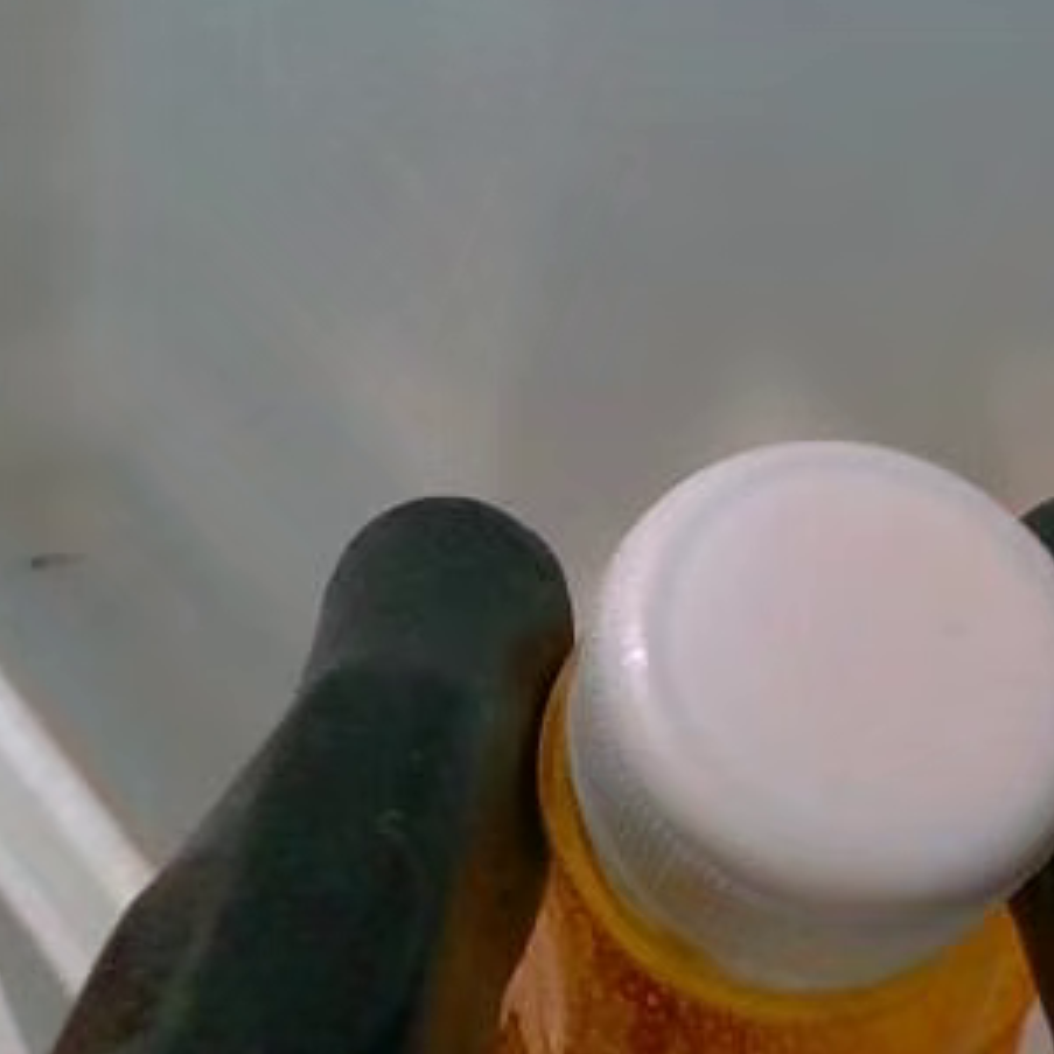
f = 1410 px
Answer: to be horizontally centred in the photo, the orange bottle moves left.
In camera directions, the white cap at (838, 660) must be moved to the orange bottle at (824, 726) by 0.001 m to the left, 0.003 m down and 0.002 m back.
